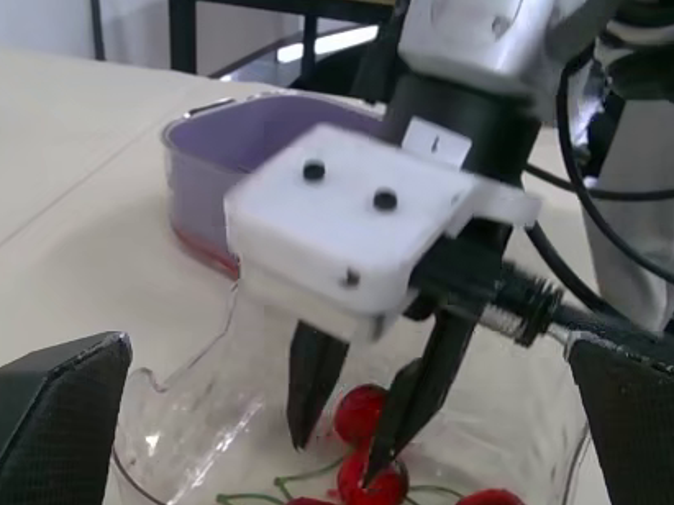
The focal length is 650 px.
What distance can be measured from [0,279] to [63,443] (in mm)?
343

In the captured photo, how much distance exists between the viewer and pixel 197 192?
1.231ft

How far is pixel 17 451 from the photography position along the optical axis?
6.1 cm

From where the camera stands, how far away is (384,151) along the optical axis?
172 millimetres

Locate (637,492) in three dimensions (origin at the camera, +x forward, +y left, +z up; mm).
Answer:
(81, -38, -30)

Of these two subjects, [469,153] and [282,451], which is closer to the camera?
[469,153]

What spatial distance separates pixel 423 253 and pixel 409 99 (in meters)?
0.066

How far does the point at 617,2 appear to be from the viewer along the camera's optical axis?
0.629 ft

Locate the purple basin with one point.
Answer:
(243,133)

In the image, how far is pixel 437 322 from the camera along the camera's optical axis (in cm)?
22.0

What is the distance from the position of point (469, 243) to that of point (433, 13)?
0.226ft

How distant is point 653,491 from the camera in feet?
0.254

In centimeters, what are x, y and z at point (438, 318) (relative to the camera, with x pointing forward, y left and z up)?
(21.9, -3.4, -2.3)

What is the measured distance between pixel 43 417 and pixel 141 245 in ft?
1.194

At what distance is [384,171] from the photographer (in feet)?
0.548

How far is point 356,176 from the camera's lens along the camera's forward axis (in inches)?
6.48

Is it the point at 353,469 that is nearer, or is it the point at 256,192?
the point at 256,192
